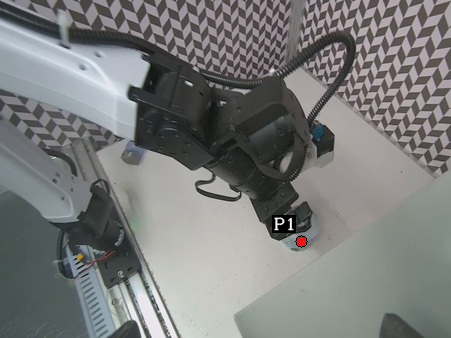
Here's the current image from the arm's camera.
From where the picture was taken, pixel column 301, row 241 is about 0.47 meters away.
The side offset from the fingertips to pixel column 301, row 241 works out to 0.10 meters to the right.
